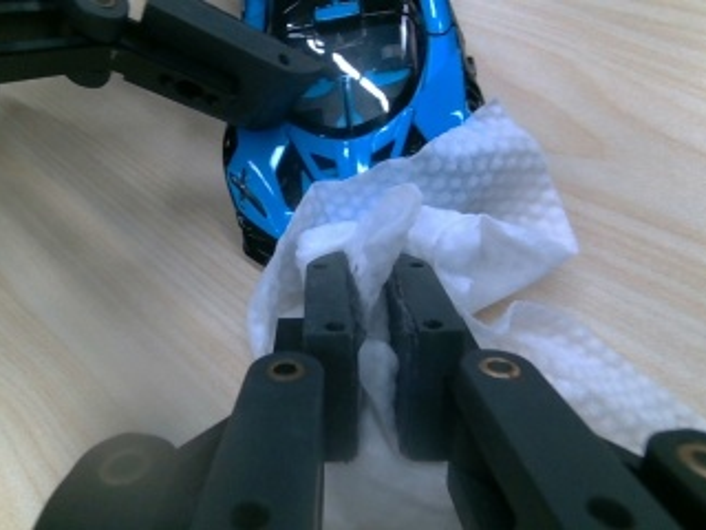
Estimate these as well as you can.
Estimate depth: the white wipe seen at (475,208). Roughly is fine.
4 in
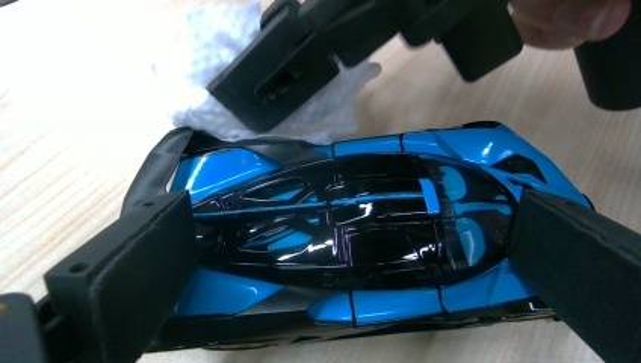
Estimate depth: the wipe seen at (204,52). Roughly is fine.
4 in
